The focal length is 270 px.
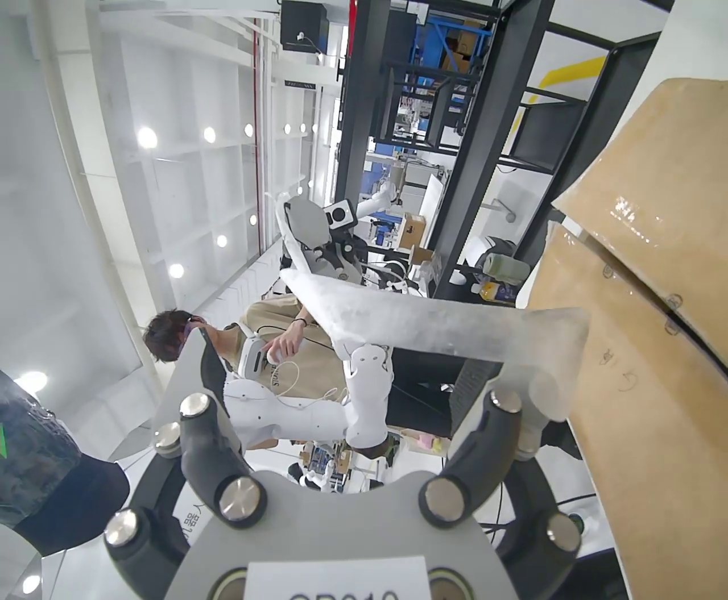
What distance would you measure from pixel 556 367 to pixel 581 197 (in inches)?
8.48

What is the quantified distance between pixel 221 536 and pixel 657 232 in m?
0.25

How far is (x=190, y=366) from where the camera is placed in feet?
0.31

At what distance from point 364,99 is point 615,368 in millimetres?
747

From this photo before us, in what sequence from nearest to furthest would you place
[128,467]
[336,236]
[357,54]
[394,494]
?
1. [394,494]
2. [336,236]
3. [128,467]
4. [357,54]

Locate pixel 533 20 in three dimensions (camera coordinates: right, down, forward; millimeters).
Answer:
(328, -519, 460)

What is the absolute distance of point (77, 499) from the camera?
0.31 meters

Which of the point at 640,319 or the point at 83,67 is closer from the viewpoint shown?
the point at 640,319

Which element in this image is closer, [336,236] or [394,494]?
[394,494]

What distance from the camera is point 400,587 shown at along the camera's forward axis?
45 mm

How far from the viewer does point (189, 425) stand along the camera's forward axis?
73 millimetres

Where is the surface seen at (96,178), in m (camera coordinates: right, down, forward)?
(-2.818, -1.268, 2.767)

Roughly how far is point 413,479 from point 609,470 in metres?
0.20

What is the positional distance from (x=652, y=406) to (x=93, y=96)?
13.609 feet

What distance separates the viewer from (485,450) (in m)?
0.07

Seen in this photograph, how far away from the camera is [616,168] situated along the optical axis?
0.644ft

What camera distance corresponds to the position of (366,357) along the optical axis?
0.42 metres

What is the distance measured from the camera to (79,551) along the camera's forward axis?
27.7cm

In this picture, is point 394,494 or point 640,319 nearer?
point 394,494

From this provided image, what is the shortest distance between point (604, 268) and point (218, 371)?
0.833ft

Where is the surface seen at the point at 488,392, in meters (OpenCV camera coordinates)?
(0.038, 0.029, 0.080)

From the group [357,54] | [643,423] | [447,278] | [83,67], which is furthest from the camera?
[83,67]

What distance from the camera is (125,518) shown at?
61 mm
